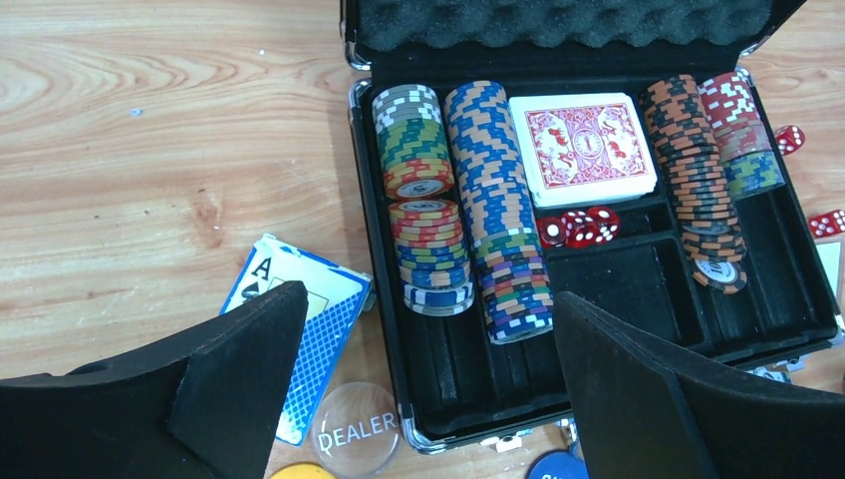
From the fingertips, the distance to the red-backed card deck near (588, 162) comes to 17 centimeters.
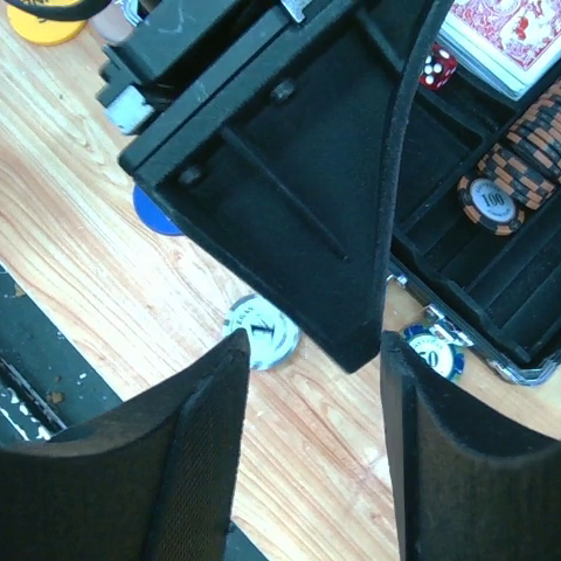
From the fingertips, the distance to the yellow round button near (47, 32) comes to 28 centimeters.
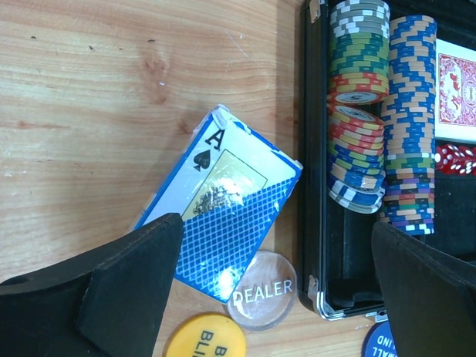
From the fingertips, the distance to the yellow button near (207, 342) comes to 10 centimeters.
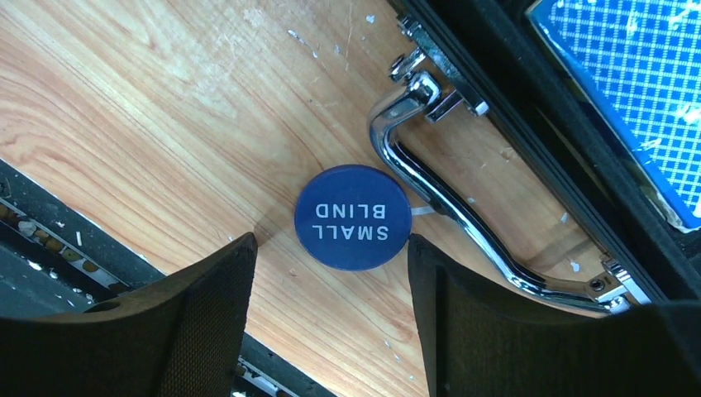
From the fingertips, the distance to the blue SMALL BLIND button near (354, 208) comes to 2 centimeters.
